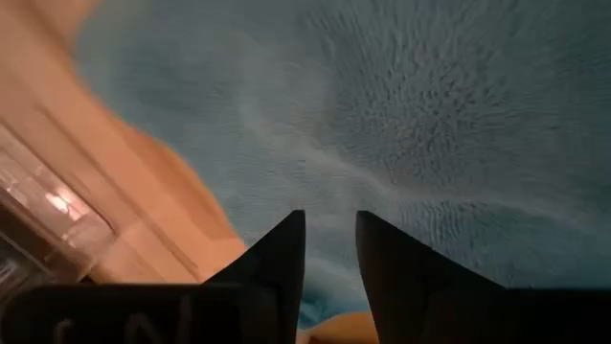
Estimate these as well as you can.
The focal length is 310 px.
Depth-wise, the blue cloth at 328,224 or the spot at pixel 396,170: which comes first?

the spot at pixel 396,170

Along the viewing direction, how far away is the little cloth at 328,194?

about 14.1 cm

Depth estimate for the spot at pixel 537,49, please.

about 7.9 cm

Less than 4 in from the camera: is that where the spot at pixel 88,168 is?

no

